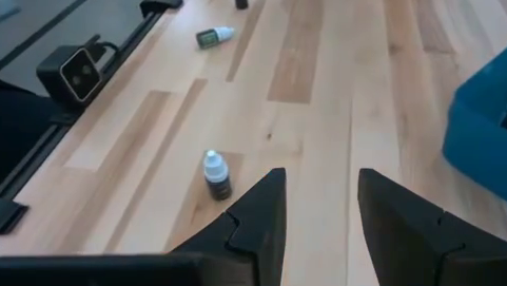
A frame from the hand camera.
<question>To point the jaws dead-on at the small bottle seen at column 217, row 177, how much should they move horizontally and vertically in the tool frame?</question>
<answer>Left: 64mm, down: 73mm.</answer>
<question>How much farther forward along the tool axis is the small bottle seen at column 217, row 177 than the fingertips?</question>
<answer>Roughly 130mm.</answer>
